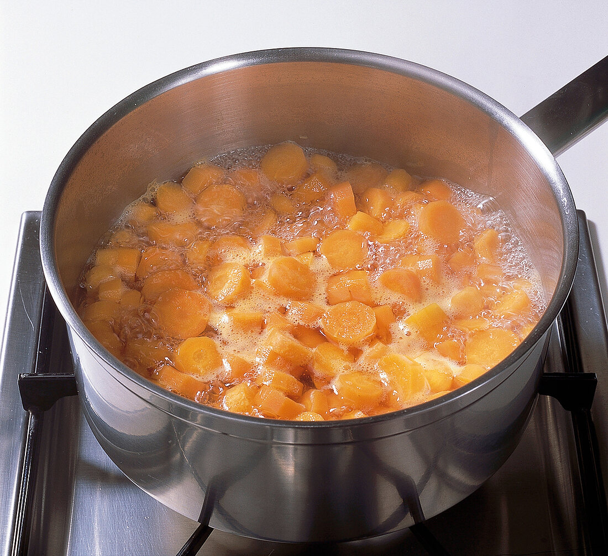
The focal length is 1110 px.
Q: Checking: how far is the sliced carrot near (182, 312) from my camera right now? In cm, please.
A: 46.8 centimetres
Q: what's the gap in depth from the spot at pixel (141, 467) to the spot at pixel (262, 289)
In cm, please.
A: 6.6 centimetres
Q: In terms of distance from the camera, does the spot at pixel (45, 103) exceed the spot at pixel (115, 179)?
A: yes
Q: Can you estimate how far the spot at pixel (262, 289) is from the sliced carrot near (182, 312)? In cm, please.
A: 3.6 centimetres
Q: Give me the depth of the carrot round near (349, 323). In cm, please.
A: 46.2 centimetres
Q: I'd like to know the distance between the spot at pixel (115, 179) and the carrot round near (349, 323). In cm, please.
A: 12.3 centimetres
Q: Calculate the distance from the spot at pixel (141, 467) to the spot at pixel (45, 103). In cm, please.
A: 32.0 centimetres
